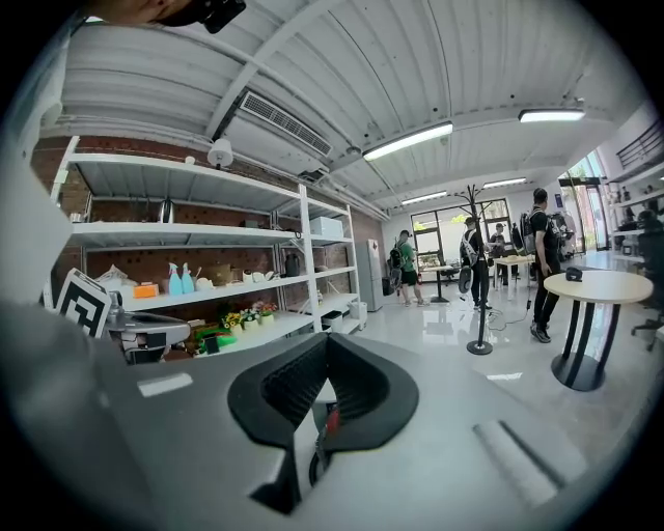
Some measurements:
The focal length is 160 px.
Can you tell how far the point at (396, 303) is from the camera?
Roughly 129.1 inches from the viewpoint.
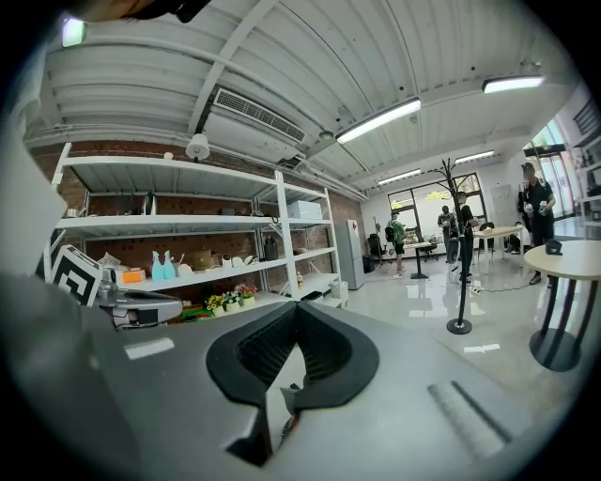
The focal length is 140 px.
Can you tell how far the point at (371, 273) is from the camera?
Roughly 141.6 inches from the viewpoint.
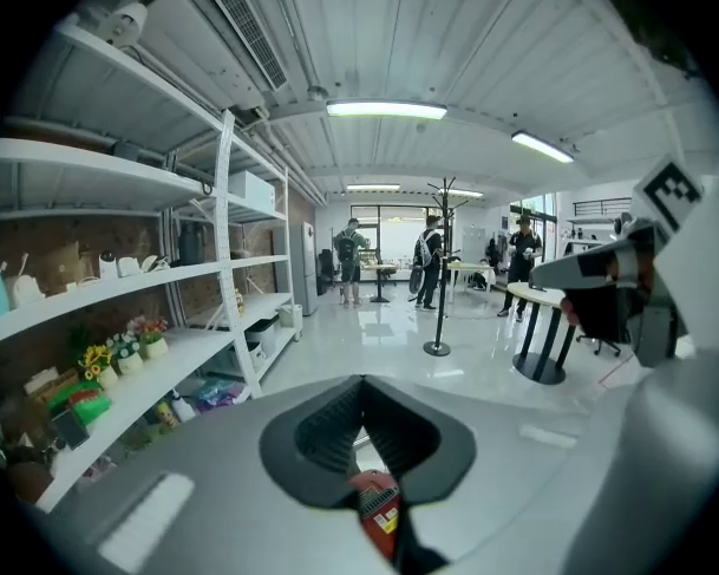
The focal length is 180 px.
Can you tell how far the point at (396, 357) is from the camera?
Roughly 63.1 inches from the viewpoint.
